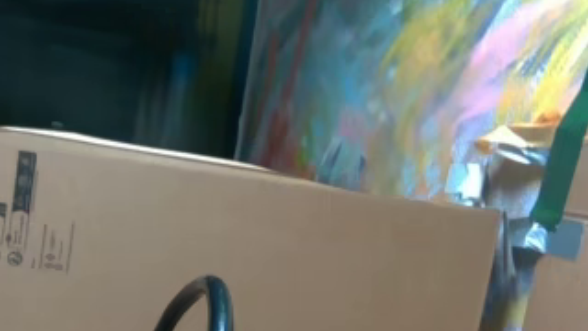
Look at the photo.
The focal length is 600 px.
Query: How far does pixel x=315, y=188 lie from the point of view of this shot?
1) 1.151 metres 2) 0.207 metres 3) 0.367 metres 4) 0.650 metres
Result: 4) 0.650 metres
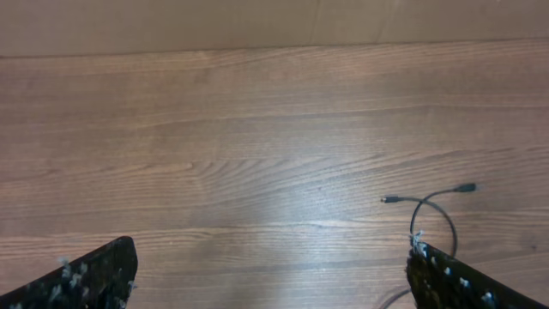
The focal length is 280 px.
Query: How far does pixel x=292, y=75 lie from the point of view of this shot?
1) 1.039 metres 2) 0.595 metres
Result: 2) 0.595 metres
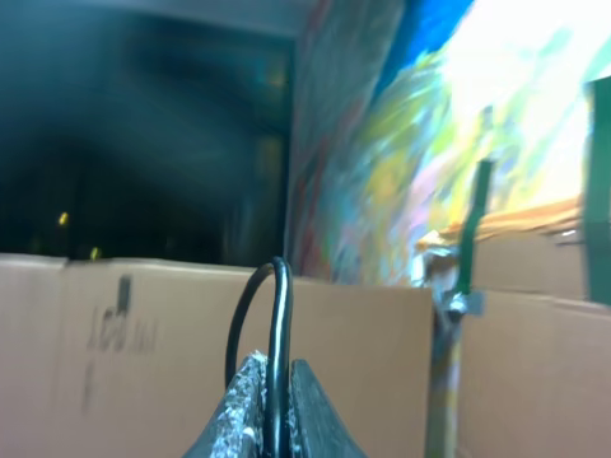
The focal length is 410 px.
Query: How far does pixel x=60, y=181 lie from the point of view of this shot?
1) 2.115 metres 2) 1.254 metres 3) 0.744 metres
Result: 1) 2.115 metres
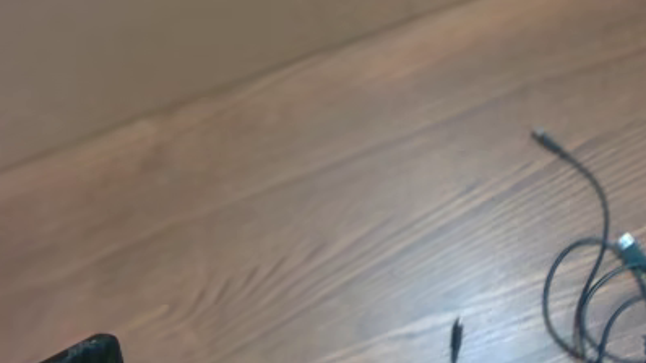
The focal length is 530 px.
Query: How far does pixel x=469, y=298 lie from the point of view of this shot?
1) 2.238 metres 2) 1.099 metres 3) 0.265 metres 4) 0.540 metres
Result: 4) 0.540 metres
